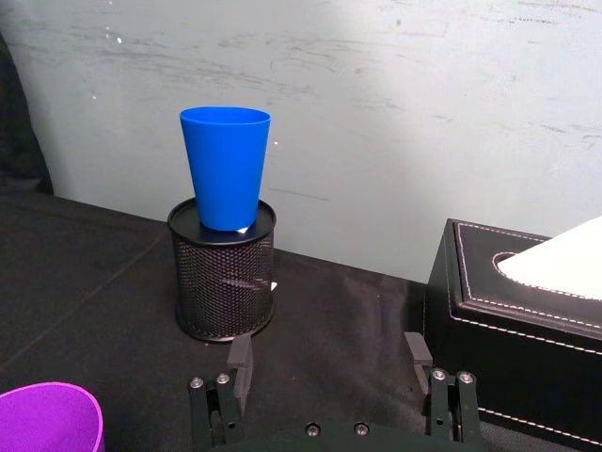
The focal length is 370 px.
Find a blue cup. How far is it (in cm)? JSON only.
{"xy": [224, 137], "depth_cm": 23.5}
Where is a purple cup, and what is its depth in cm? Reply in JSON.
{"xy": [44, 416], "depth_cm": 21.3}
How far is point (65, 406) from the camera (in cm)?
21.4
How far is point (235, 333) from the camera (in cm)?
30.5
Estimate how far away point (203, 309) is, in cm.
29.3
